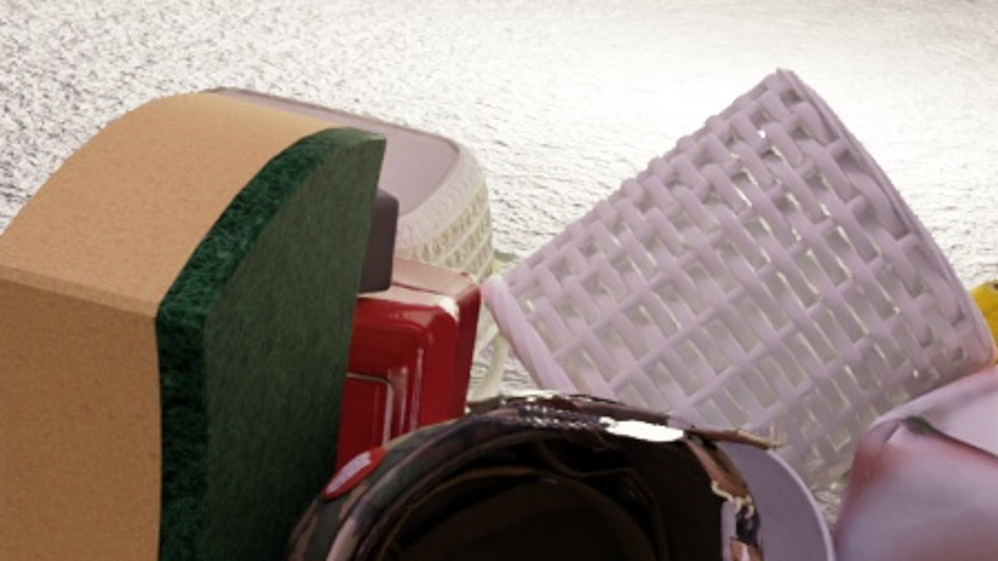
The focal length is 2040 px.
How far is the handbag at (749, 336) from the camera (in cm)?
124.3
